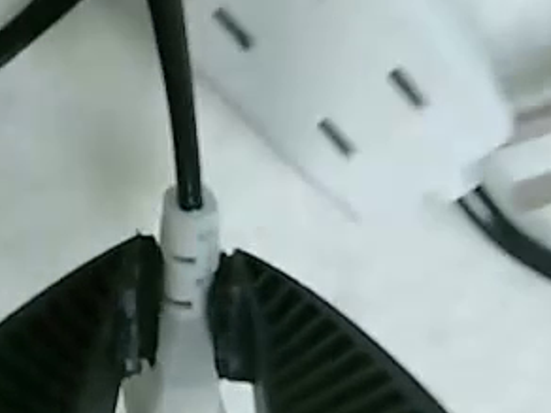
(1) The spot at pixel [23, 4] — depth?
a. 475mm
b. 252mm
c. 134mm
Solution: c
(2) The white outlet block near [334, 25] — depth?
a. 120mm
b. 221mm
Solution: a
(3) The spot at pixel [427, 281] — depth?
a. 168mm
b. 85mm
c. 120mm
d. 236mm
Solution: a
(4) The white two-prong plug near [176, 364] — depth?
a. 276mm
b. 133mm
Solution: b
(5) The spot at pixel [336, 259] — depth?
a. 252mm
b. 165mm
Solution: b
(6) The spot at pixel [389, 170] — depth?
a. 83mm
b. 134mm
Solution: b
